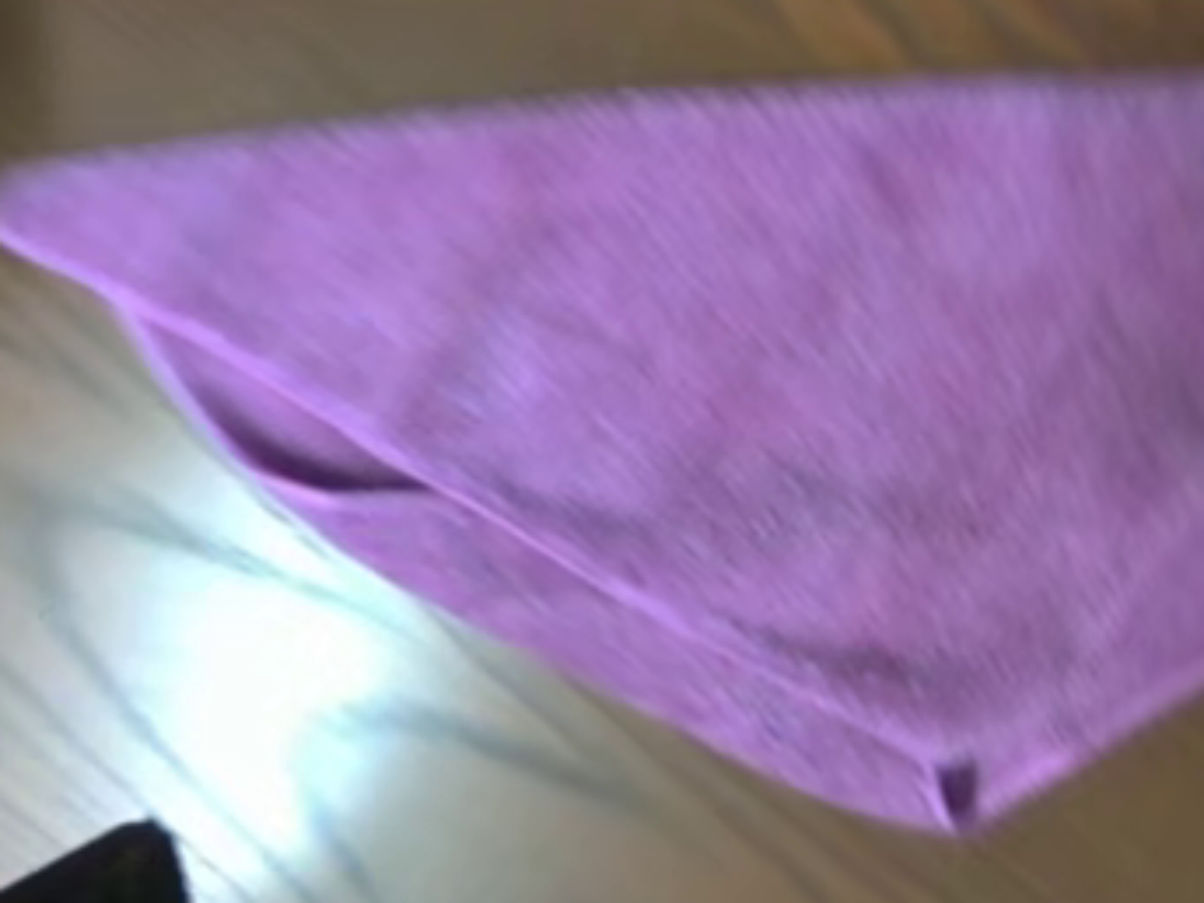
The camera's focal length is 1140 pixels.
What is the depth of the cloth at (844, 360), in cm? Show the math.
Physical size ≈ 18.0 cm
Edge pixels: (832, 85), (864, 808)
Size in the image = √((864 - 832)² + (808 - 85)²) = 724 px
Depth = focal length × physical size / size in the image = 1140 × 18.0 / 724 = 28.3 cm
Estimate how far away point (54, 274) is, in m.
0.299
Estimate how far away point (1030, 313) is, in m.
0.274
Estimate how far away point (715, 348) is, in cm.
28.2
